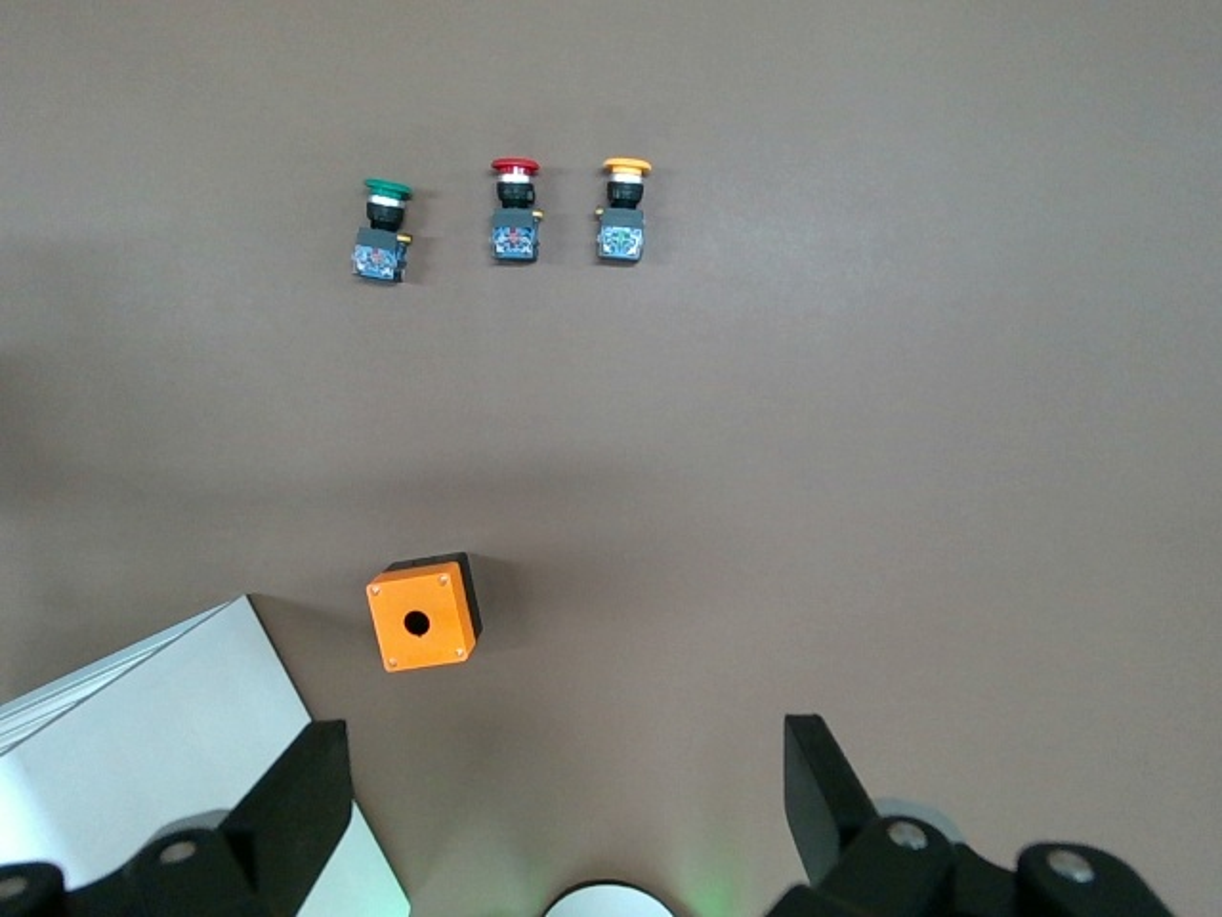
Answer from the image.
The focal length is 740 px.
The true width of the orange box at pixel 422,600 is 8.5 cm.
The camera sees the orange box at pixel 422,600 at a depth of 61.0 cm.
